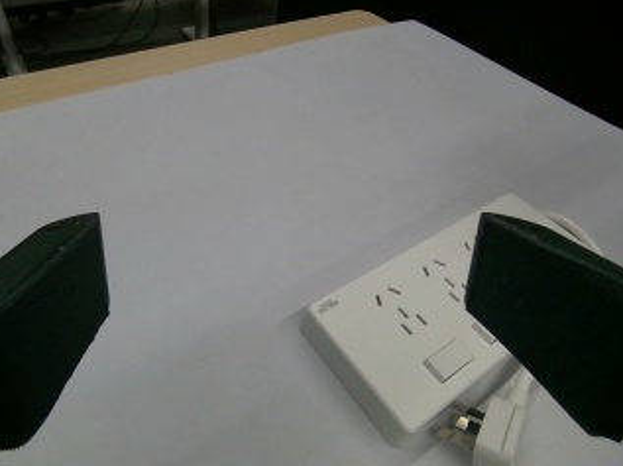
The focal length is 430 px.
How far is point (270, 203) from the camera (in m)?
0.343
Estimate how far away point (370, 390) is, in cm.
22.7
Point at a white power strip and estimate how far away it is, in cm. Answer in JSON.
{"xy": [399, 341], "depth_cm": 24.6}
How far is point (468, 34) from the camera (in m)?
0.921
